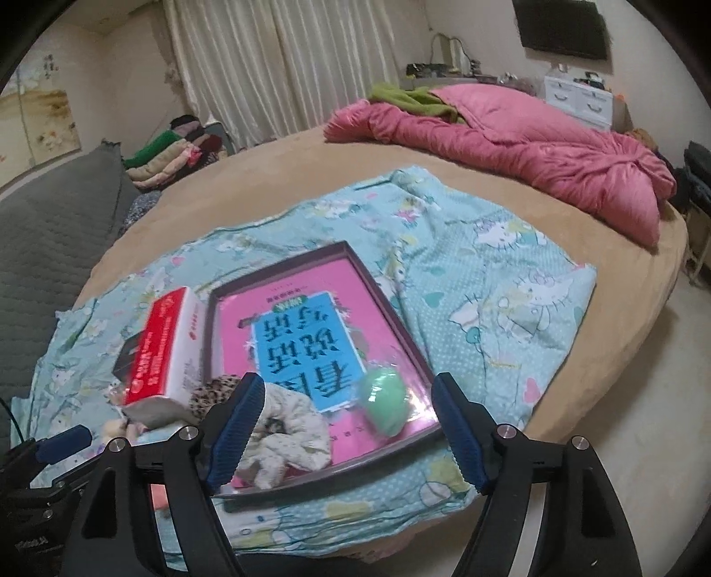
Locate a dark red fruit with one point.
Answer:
I can't find the dark red fruit in this picture.
Give a pixel on the green egg-shaped sponge, and its distance along the optical axis in centimetres.
Answer:
column 385, row 402, 21 centimeters
Point to the pink quilt.
Answer:
column 533, row 151
Where in the image can you see the cream scrunchie?
Answer:
column 289, row 437
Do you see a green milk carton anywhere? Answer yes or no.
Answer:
no
Point to the dark-rimmed tray.
Answer:
column 348, row 303
